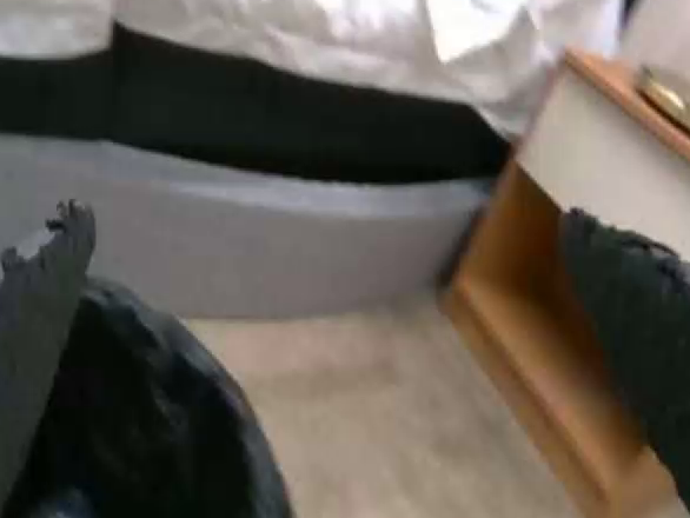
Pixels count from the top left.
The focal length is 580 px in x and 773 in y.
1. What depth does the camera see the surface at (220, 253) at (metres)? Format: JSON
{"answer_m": 0.791}
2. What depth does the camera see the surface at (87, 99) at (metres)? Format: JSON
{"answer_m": 0.635}
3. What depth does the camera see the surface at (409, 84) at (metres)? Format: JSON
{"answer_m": 0.833}
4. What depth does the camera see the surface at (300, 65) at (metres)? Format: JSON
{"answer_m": 0.730}
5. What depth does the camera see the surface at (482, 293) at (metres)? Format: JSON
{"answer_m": 1.131}
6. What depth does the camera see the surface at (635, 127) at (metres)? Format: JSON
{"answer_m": 0.869}
